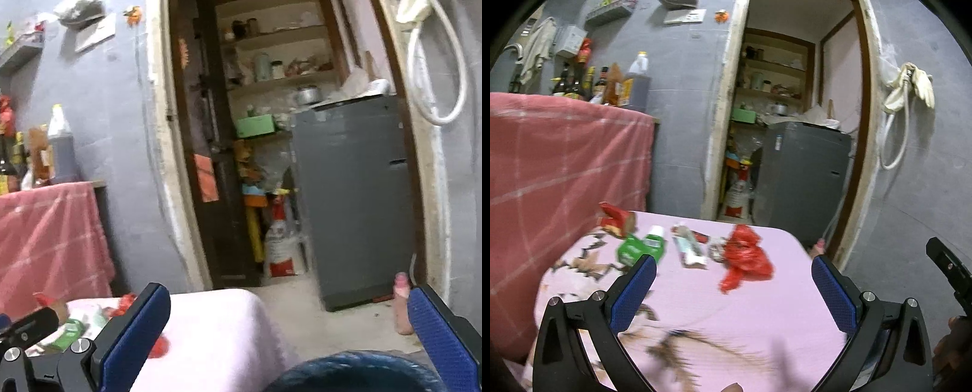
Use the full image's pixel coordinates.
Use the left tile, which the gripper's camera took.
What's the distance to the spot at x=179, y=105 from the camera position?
About 80.8cm
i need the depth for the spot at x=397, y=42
About 61.4cm
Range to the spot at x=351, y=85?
About 151.2cm
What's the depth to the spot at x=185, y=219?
About 76.9cm
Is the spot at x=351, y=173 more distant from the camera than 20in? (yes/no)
Yes
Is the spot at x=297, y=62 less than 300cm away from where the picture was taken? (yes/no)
Yes
